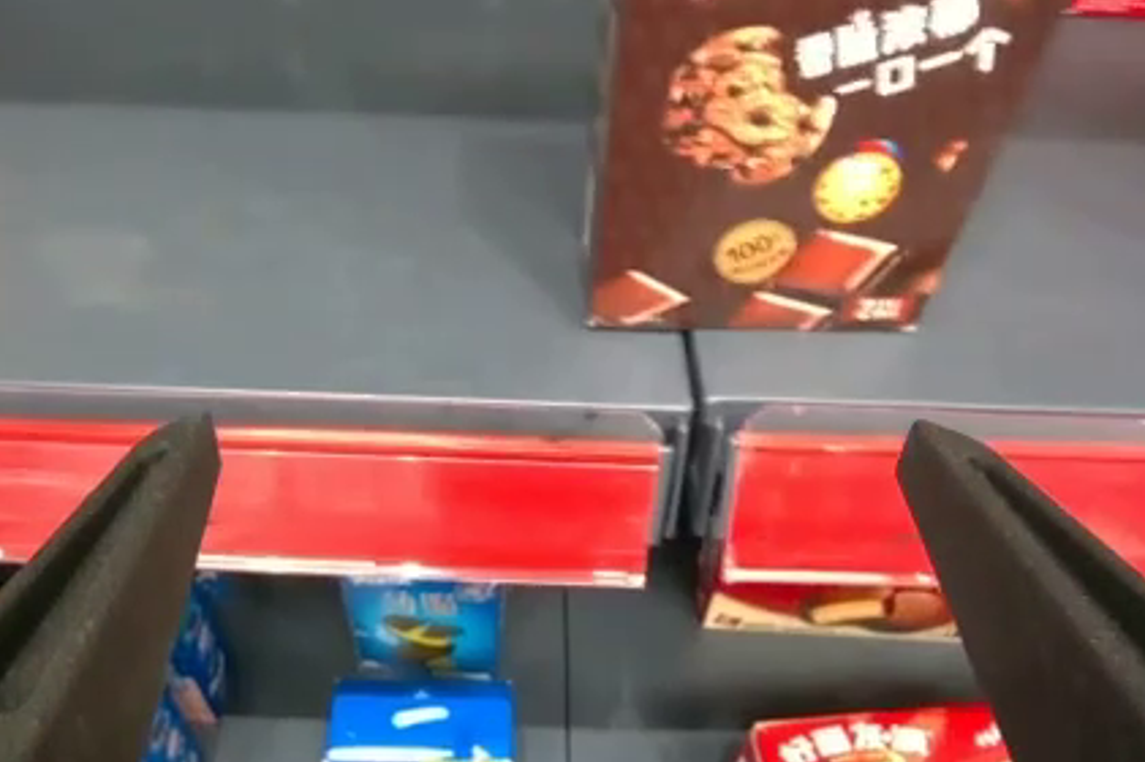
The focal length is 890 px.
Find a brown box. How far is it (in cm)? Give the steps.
Location: (811, 96)
Edges: (599, 156), (991, 156)
Span in the image = 991 − 599 = 392 px
Real span ≈ 8.7 cm
Distance from the camera = focal length × real span / span in the image = 890 × 8.7 / 392 = 19.8 cm
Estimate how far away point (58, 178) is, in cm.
28.6
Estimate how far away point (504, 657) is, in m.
0.666
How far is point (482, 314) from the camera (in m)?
0.244
